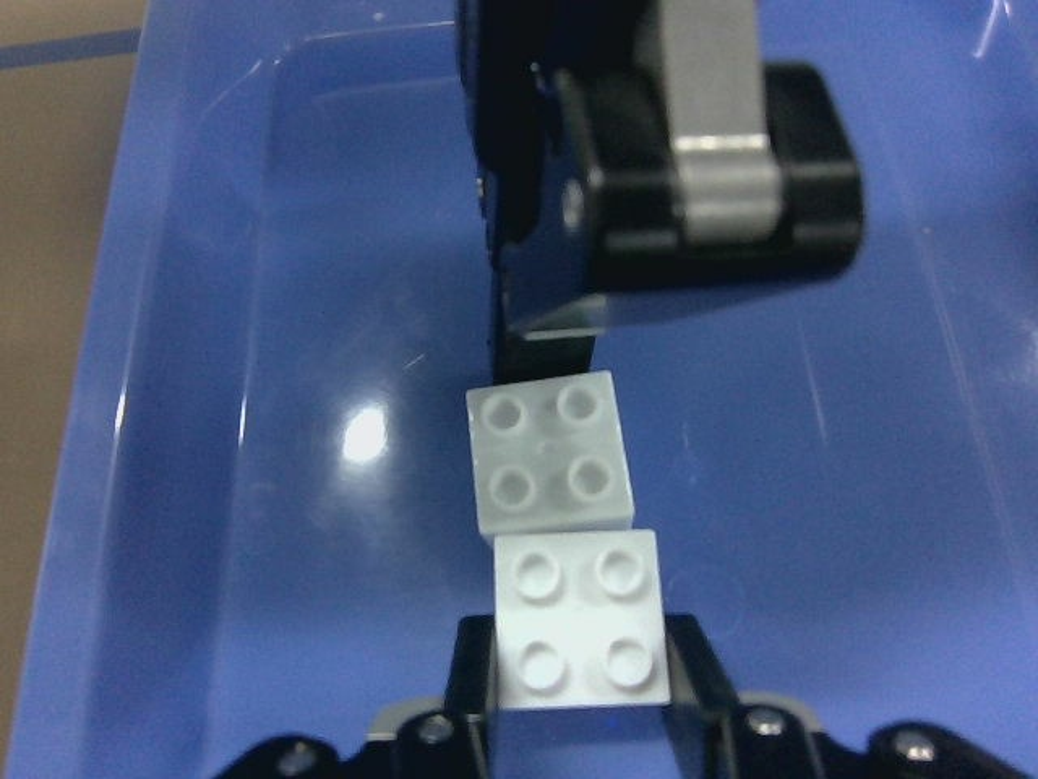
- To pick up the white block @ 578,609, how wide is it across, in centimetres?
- 3 cm
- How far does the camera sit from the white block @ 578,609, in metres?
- 0.14 m
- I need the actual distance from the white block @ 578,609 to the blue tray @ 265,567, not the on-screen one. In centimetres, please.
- 8 cm
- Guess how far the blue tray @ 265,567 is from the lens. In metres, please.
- 0.17 m
